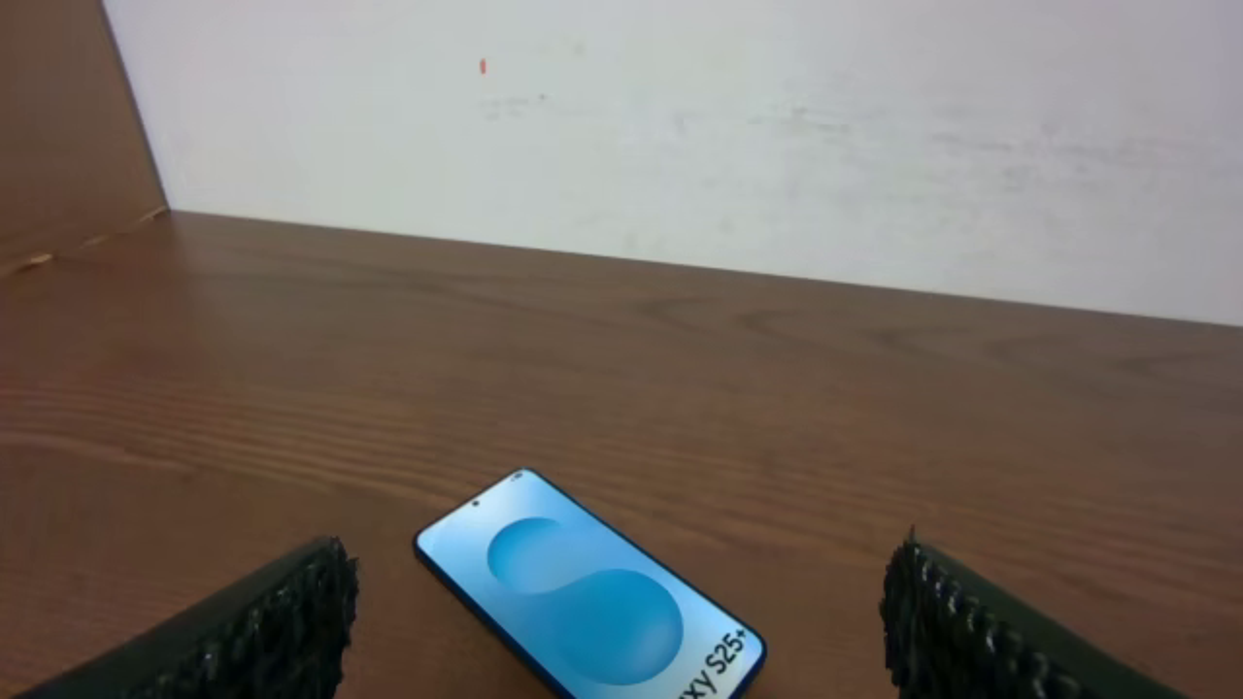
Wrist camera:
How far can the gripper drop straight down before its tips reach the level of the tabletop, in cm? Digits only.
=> 17.1
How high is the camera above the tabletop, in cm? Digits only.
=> 24.9
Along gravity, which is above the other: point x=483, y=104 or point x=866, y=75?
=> point x=866, y=75
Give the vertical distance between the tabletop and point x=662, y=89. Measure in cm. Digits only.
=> 16.0
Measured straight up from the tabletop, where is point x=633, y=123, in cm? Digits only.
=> 13.0
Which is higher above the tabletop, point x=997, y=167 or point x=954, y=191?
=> point x=997, y=167
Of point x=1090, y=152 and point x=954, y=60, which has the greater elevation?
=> point x=954, y=60
